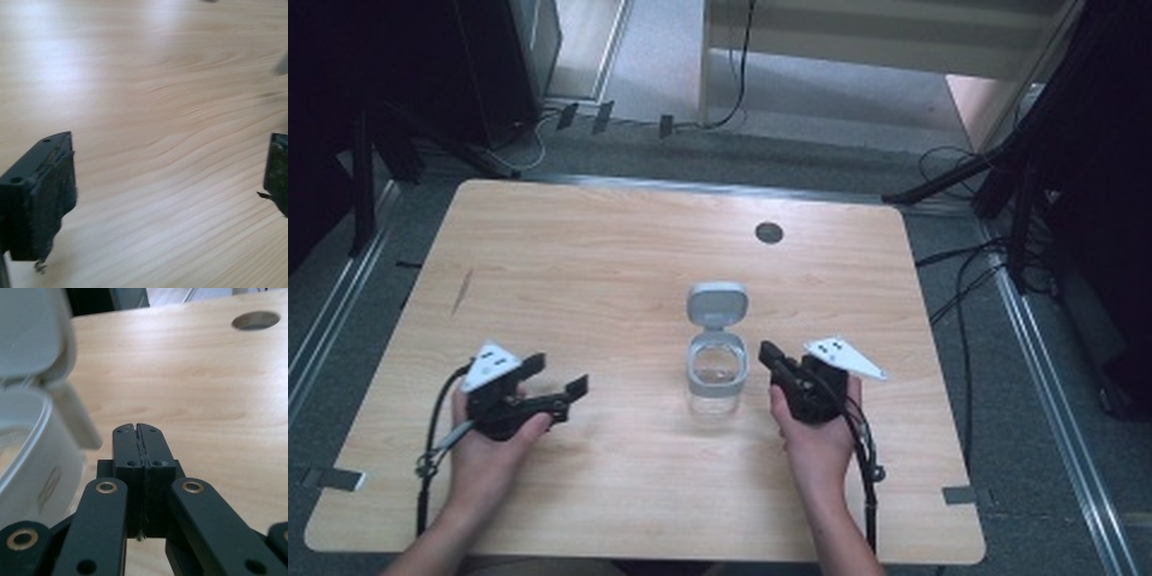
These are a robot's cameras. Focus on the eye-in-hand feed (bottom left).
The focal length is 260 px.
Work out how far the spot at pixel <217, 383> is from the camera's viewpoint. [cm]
About 25.2 cm.
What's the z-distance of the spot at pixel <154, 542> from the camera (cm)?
Depth: 15.7 cm.
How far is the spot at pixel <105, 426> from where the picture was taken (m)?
Roughly 0.242 m from the viewpoint.
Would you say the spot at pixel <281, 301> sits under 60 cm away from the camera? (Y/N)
Y
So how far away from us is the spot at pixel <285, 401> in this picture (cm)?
The camera is 21.8 cm from the spot at pixel <285, 401>.
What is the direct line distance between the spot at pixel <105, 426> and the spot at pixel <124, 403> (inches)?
1.3 in or so.
